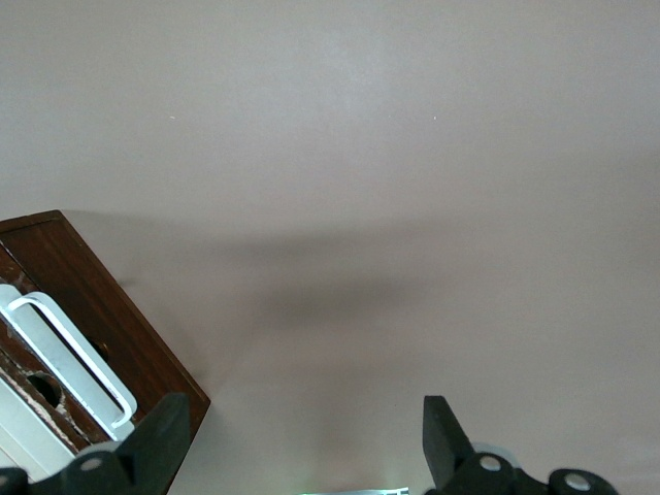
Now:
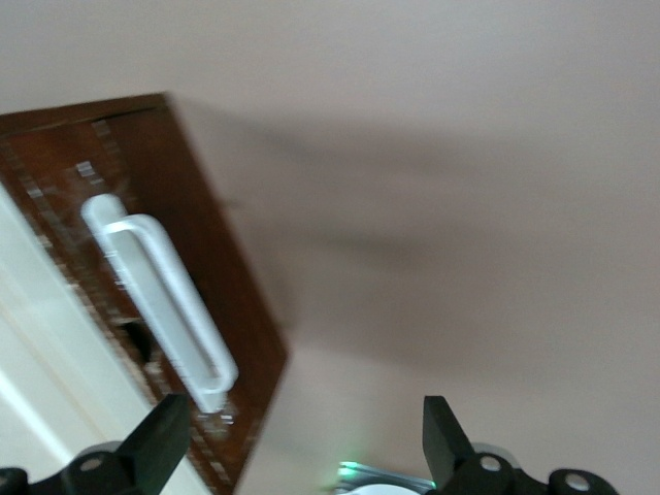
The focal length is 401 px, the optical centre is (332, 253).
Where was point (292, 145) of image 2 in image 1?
[162, 225]
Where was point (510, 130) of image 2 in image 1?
[309, 174]
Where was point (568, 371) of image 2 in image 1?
[432, 345]
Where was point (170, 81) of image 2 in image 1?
[59, 201]
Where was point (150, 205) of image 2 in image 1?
[46, 290]
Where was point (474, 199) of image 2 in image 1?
[305, 228]
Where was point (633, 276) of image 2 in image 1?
[437, 254]
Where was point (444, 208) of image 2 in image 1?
[287, 241]
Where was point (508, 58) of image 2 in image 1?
[288, 129]
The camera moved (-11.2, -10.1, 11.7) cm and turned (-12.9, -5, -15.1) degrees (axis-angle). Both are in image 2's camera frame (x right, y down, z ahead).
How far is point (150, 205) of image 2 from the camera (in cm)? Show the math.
In image 1: (46, 290)
Lens distortion: small
With the camera's turn undone = (46, 290) rotated by (12.9, 5, 15.1) degrees = (101, 131)
Shift in y = 131 − 205 = -74 px
Pixels from centre = 131 − 253 = -122 px
Depth = (focal length × move down − pixels from centre × move ahead) / shift = (401 × (-10.1) − (-122) × 11.7) / (-74) = (-4050.1 − (-1427.4)) / (-74) = -2622.7 / (-74) = 35.4 cm
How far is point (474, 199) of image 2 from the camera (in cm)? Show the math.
In image 1: (305, 228)
Lens distortion: small
With the camera's turn undone = (305, 228) rotated by (12.9, 5, 15.1) degrees = (359, 134)
Shift in x = 359 − 474 = -115 px
Pixels from centre = 359 − 332 = 27 px
Depth = (focal length × move right − pixels from centre × move ahead) / shift = (401 × (-11.2) − 27 × 11.7) / (-115) = (-4491.2 − 315.9) / (-115) = -4807.1 / (-115) = 41.8 cm
